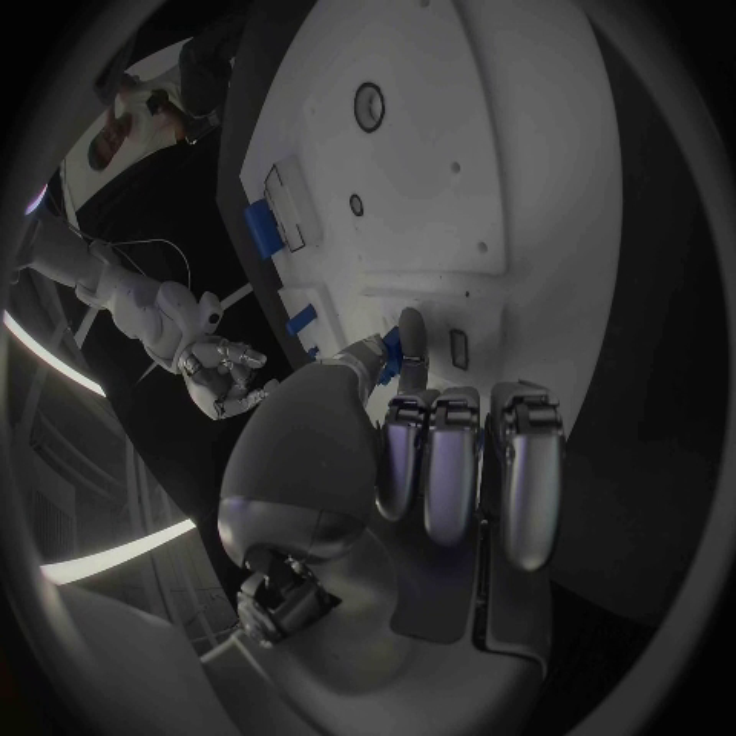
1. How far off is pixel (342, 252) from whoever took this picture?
15.6 cm
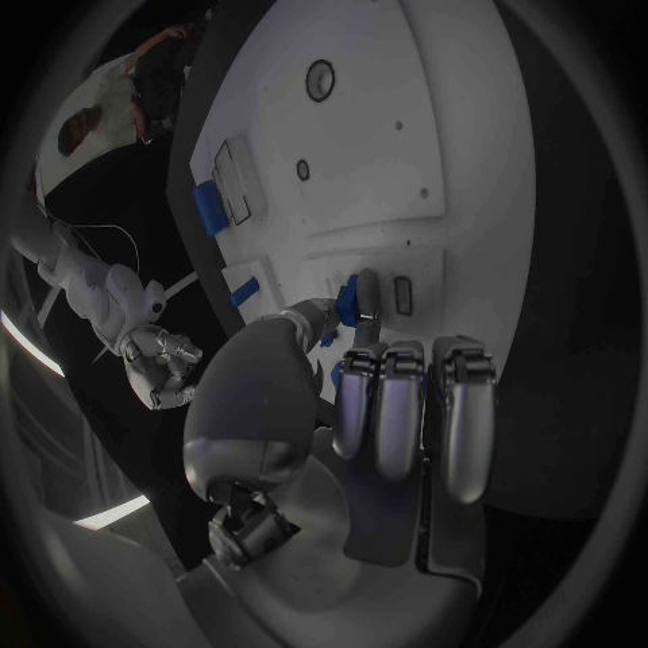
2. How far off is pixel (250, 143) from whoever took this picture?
12.3 cm
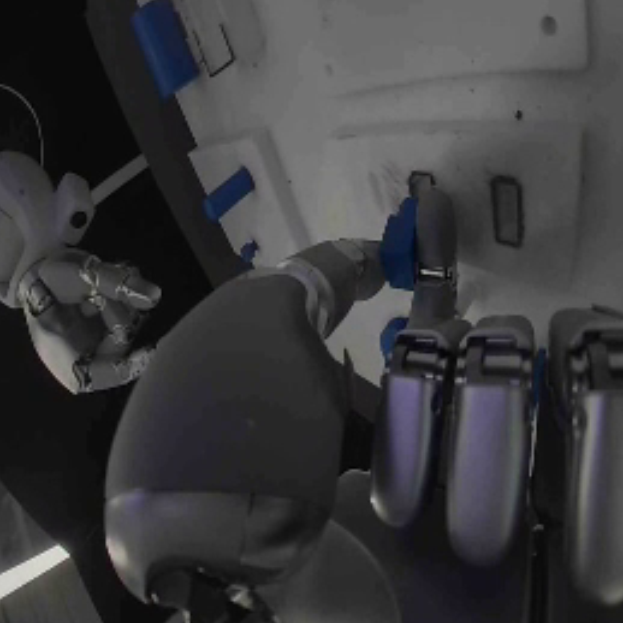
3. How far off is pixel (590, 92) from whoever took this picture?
5.9 cm
